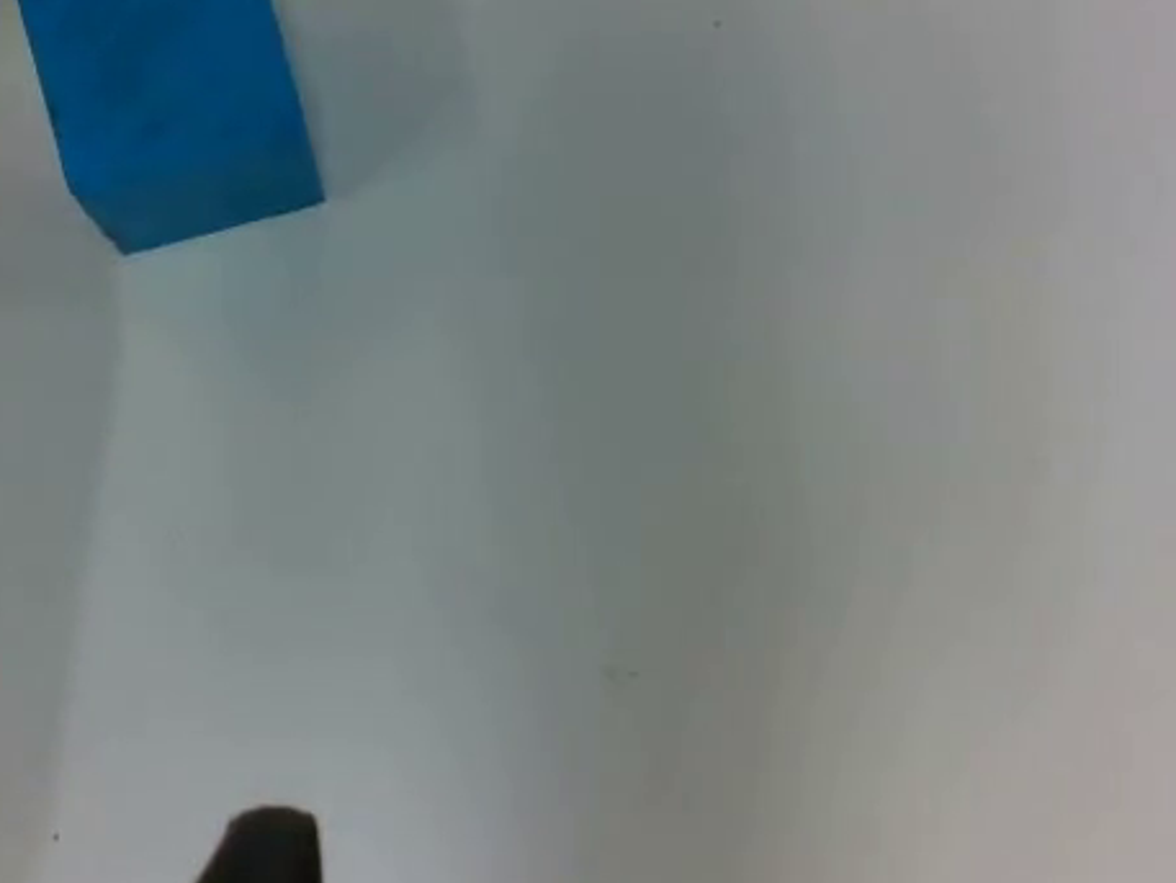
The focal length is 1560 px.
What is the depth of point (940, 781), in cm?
33.5
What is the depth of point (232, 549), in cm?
34.8
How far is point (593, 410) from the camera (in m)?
0.349
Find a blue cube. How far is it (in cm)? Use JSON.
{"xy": [168, 83], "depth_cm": 31.2}
